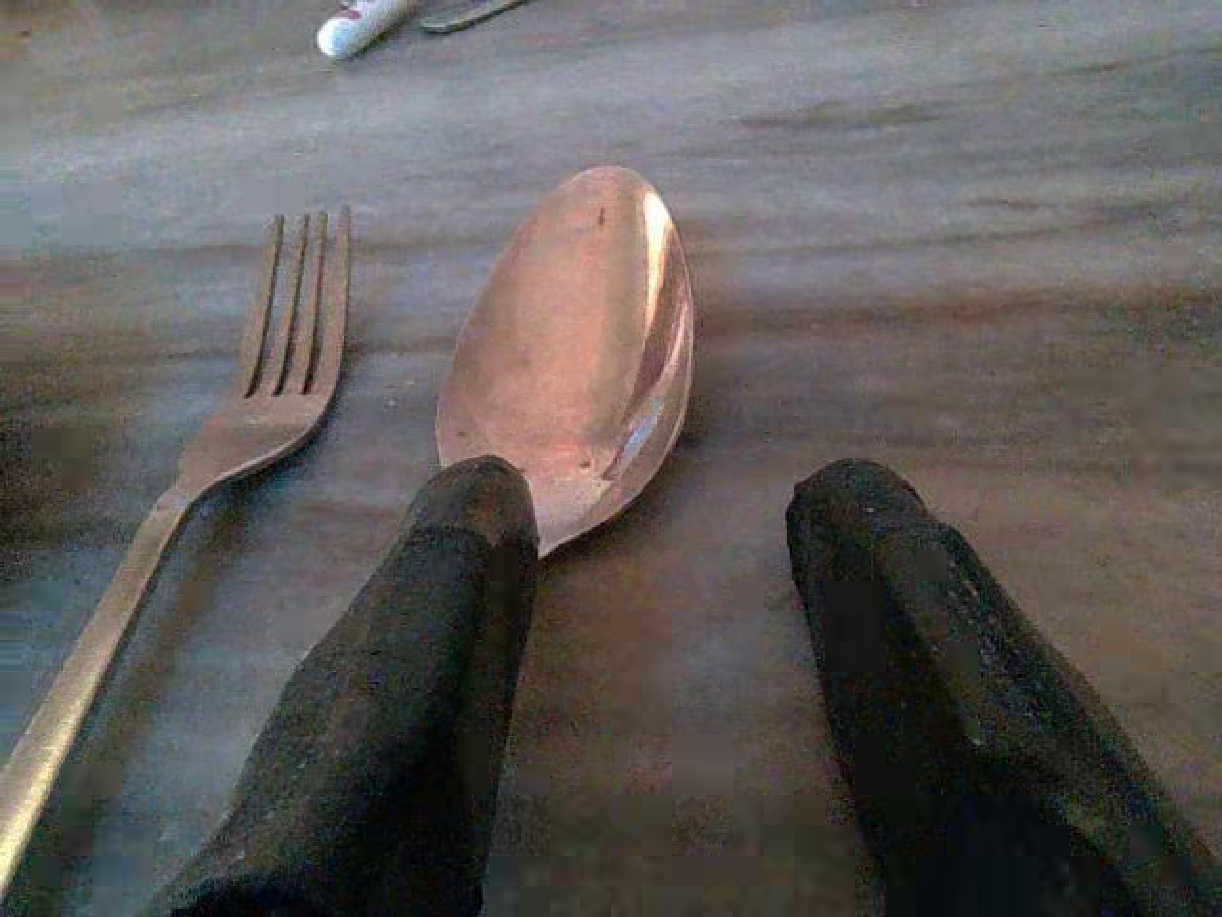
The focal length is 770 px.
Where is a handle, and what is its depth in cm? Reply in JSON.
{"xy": [951, 698], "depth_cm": 6.3}
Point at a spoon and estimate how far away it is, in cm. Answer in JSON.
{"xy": [545, 392], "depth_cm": 12.5}
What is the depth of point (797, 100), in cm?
18.0
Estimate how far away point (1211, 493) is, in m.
0.10
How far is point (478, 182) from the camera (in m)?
0.18
